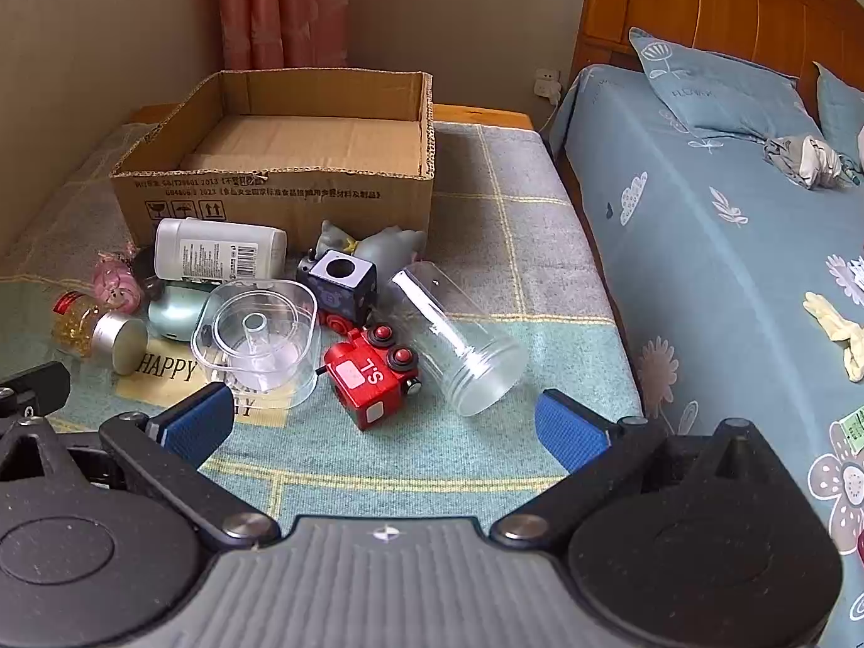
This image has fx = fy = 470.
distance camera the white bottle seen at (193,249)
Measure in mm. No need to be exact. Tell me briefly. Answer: It's 295 millimetres away.
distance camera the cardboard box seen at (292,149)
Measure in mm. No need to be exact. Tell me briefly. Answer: It's 471 millimetres away.
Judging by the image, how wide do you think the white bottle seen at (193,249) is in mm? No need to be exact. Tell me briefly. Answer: Maybe 40 millimetres.
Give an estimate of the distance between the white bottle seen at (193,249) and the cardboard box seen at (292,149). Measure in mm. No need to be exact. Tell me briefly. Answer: approx 214 millimetres
